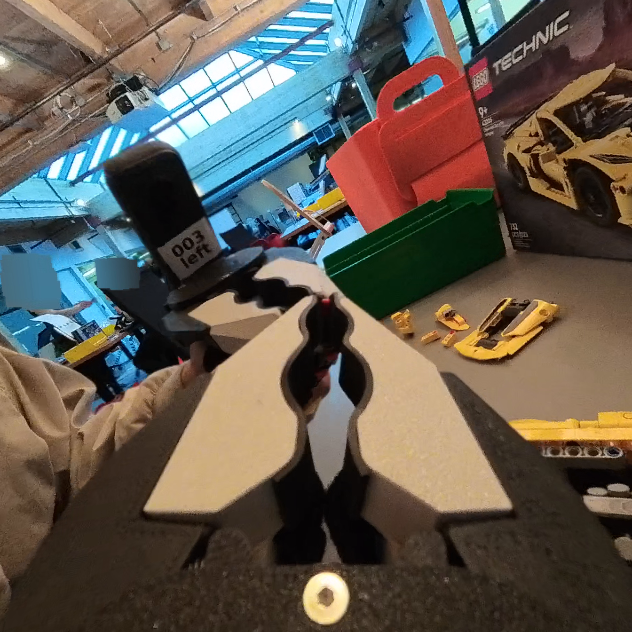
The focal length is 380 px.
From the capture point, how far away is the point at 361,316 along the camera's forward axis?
0.384 feet

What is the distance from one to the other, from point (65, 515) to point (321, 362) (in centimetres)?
9.7

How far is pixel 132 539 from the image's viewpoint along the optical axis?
0.060 meters

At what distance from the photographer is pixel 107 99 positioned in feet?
14.755

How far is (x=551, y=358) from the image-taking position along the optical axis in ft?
1.048

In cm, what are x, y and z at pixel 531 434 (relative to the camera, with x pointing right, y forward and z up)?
(11.7, 19.4, -6.5)

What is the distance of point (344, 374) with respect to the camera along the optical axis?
106 millimetres

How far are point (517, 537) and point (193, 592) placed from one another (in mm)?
49

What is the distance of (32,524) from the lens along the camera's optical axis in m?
0.347

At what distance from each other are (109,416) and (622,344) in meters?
0.481

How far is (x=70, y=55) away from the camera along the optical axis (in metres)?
4.459

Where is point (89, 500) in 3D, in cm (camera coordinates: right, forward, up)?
(-3.9, 6.6, -3.3)

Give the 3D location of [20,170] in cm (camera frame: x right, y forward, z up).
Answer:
(-351.4, 485.3, 169.3)

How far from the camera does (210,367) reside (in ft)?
0.779

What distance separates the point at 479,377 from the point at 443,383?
0.289m

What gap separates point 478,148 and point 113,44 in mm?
5405

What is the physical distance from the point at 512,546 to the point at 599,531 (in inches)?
0.60

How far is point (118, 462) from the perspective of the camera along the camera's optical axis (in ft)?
0.239
